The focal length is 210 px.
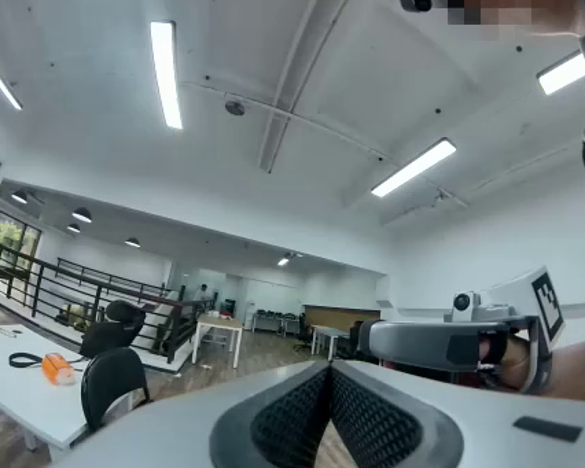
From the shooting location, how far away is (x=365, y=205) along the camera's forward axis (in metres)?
3.845

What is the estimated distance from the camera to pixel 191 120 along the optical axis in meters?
2.968

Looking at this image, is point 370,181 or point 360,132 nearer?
point 360,132

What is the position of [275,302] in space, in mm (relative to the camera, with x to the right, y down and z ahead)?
(-557, 2064, 6063)

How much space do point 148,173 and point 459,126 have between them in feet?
14.372

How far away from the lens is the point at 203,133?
10.567 feet

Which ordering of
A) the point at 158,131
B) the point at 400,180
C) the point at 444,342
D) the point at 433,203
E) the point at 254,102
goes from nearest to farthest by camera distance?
the point at 444,342, the point at 254,102, the point at 400,180, the point at 433,203, the point at 158,131

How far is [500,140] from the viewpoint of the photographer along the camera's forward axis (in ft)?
5.294

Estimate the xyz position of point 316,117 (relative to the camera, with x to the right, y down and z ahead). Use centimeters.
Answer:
(26.5, -149.4, 249.2)

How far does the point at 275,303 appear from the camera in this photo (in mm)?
6049

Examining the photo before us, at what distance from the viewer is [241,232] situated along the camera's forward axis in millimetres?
3262

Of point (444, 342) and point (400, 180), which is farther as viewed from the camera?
point (400, 180)

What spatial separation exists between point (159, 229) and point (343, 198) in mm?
5076

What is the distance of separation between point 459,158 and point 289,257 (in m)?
4.759

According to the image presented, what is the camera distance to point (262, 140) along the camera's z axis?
2990mm

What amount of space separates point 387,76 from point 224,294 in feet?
20.574

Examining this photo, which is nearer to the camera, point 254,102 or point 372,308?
point 254,102

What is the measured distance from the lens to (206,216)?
3.193 metres

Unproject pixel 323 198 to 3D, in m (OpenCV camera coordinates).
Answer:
(0.570, -0.682, 3.869)

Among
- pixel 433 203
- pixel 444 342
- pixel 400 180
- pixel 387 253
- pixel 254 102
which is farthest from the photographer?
pixel 387 253

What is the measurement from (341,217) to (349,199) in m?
0.371

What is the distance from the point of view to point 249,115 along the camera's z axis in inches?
109.49

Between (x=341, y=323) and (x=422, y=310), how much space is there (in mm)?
2720
